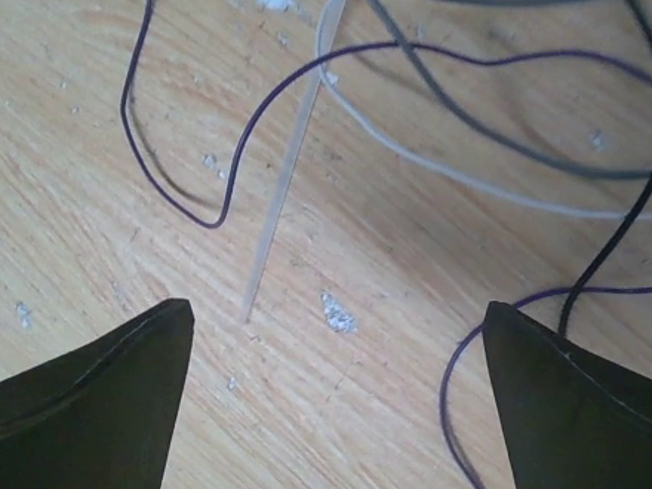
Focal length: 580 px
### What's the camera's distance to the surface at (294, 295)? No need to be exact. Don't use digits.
two hundred twenty millimetres

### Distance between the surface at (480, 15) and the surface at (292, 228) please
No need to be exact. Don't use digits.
ninety-eight millimetres

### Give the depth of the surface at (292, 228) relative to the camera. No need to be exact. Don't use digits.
two hundred seventeen millimetres

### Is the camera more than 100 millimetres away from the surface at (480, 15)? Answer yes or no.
yes

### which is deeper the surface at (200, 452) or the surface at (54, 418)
the surface at (200, 452)

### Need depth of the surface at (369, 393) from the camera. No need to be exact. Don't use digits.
two hundred sixteen millimetres

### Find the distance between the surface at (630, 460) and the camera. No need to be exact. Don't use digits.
seventy-three millimetres

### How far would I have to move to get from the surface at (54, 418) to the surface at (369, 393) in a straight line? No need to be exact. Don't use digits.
one hundred forty-nine millimetres

